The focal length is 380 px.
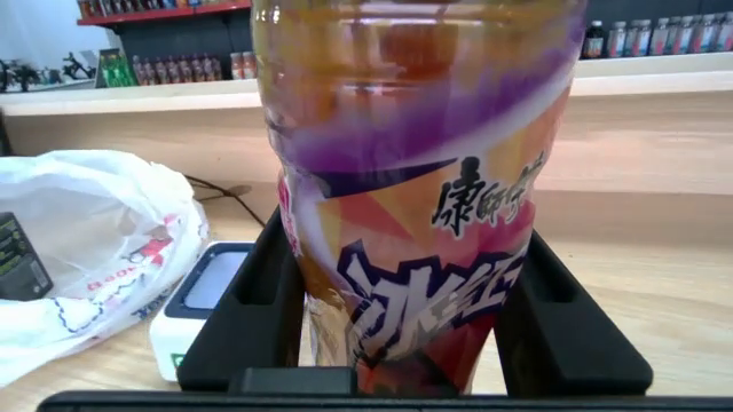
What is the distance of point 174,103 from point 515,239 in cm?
55.7

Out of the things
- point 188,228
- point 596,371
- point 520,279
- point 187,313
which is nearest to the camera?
point 596,371

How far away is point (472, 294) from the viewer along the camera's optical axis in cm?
7.8

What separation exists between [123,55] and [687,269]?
7.683 feet

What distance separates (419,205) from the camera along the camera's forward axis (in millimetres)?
65

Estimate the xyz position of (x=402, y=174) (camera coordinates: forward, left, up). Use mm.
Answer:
(62, -6, 5)

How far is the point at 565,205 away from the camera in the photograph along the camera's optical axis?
47.5cm

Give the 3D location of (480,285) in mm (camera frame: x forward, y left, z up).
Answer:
(77, -24, -16)

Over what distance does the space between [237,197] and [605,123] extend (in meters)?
0.534

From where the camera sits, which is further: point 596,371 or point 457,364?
point 457,364

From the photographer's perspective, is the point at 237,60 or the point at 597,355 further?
the point at 237,60

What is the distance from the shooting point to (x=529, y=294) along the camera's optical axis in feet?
0.266

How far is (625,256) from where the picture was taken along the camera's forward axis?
0.372 m

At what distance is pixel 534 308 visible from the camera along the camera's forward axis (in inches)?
3.04

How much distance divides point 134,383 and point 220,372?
298 mm

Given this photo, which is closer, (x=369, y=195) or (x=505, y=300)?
(x=369, y=195)

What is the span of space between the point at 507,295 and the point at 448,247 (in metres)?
0.029

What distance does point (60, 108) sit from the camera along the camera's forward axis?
0.592 metres

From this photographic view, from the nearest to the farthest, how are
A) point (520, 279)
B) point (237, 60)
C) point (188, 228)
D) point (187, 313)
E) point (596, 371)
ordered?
point (596, 371) → point (520, 279) → point (187, 313) → point (188, 228) → point (237, 60)

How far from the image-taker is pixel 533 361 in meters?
0.075

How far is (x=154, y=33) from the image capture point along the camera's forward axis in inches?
79.73

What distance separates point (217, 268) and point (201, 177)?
426 mm

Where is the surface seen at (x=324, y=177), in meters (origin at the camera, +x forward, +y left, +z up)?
(0.066, 0.007, 0.005)
